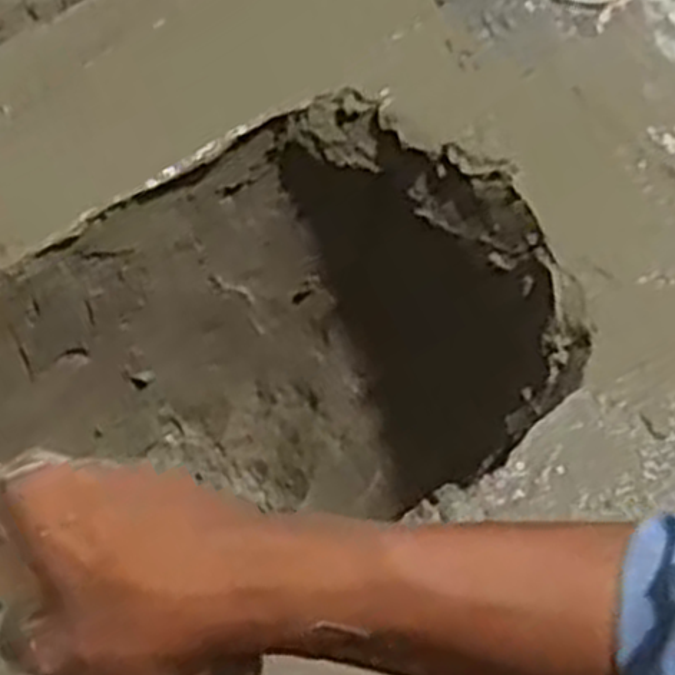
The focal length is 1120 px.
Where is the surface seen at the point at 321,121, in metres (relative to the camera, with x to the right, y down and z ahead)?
(-0.011, -0.127, 0.680)

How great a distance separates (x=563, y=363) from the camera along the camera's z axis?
58.9 cm

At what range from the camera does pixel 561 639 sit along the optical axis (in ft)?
1.083

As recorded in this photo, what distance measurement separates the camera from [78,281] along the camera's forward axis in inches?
25.73

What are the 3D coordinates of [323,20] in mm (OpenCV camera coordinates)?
(-11, -193, 710)

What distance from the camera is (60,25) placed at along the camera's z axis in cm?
69.9

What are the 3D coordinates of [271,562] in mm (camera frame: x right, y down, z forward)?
(-21, 70, 343)

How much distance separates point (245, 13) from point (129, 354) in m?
0.225

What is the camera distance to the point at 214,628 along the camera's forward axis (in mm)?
343

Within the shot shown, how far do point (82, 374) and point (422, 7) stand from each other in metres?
0.307

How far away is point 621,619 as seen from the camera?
328mm

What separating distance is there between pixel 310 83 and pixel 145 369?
0.208 m

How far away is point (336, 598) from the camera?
33.2cm

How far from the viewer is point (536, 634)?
0.331 m

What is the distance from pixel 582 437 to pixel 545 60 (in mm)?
566

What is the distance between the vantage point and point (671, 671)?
31.2 cm
